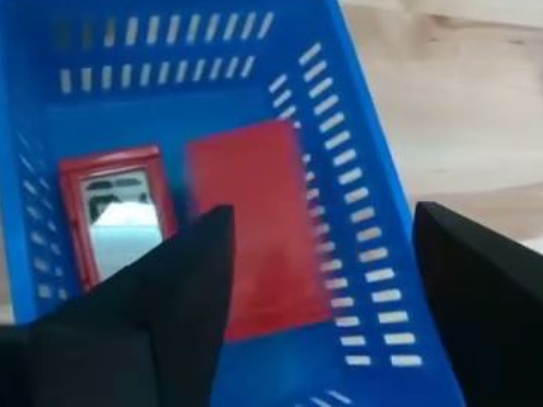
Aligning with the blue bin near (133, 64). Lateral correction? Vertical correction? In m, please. left by 0.066 metres, up by 0.020 metres
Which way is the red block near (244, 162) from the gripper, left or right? left
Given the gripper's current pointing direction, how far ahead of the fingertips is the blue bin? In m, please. about 0.082 metres
